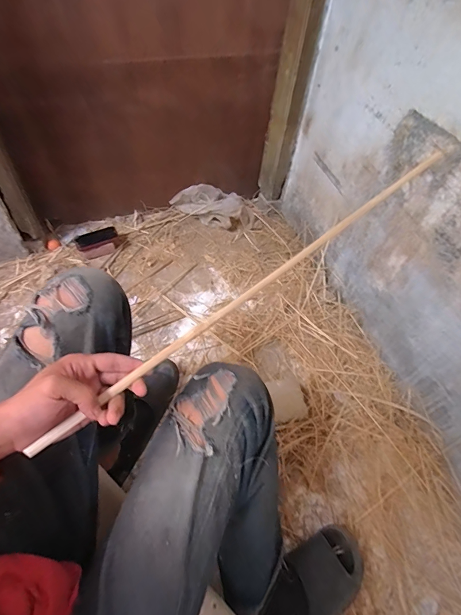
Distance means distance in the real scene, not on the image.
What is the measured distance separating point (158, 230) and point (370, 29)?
2.675ft

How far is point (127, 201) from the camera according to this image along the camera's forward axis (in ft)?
4.301

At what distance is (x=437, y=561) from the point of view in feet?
2.425

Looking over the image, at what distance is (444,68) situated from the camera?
2.123 ft

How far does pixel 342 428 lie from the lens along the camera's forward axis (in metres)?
0.811

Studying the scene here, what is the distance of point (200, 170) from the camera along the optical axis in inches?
51.70

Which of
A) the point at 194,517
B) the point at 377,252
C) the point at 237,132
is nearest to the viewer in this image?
the point at 194,517

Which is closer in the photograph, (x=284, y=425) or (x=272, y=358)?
(x=284, y=425)

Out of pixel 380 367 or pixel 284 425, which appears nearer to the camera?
pixel 284 425

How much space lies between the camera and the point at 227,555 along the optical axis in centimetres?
50.8

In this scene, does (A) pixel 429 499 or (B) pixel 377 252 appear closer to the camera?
(A) pixel 429 499

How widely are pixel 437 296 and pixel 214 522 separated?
2.160 ft

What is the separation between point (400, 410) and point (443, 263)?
0.384 meters

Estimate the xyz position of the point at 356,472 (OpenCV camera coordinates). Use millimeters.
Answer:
(304, 399, 847)

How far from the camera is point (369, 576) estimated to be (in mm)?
713

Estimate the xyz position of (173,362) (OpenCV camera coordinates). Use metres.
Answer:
(-0.156, 0.152, 0.970)

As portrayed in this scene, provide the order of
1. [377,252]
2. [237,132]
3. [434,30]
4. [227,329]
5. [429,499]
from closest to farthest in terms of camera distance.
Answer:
[434,30]
[429,499]
[377,252]
[227,329]
[237,132]

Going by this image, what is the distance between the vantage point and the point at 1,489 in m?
0.417

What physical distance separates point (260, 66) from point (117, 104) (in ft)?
1.457

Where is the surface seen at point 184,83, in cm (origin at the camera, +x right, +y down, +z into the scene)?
(-13.8, -66.7, 104.7)

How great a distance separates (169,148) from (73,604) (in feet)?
3.952

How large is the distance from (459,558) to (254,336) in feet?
2.190

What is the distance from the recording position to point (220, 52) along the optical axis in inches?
41.59
